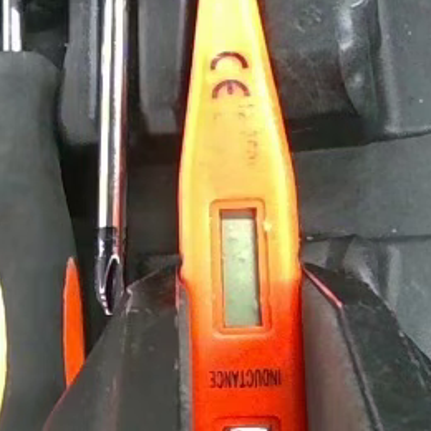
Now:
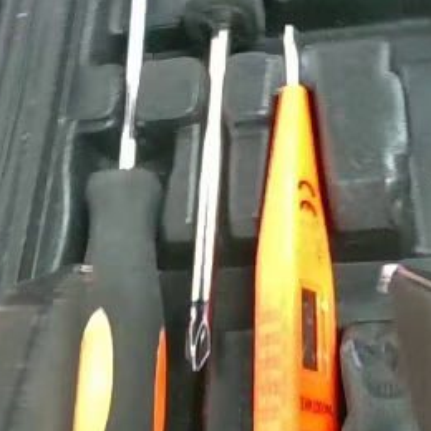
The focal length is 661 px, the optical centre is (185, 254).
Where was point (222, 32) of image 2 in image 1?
out of view
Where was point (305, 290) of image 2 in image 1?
[237, 211]
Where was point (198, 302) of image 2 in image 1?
[106, 230]
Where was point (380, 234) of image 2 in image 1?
[336, 119]
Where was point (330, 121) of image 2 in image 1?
out of view
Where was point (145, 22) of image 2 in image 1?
out of view
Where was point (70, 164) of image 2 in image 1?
out of view
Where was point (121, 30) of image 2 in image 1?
out of view
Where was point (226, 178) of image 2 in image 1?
[134, 54]
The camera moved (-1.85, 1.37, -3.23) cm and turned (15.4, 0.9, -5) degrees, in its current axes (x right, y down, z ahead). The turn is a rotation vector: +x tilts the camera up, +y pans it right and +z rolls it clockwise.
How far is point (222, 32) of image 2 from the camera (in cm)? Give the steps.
In image 1: out of view, so can't triangulate
Depth by eye ≈ 16.9 cm
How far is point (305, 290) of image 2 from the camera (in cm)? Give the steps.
In image 1: (237, 211)
Lens distortion: small
Without the rotation = (237, 211) rotated by (-15.4, -0.9, 5) degrees = (223, 395)
Parallax in y = 395 - 290 = 105 px
Pixels from centre = 395 - 254 = 141 px
Depth = (focal length * move down - pixels from centre * move ahead) / parallax = (661 * 1.37 - 141 * (-3.23)) / 105 = (905.57 - (-455.43)) / 105 = 1361 / 105 = 13.0 cm
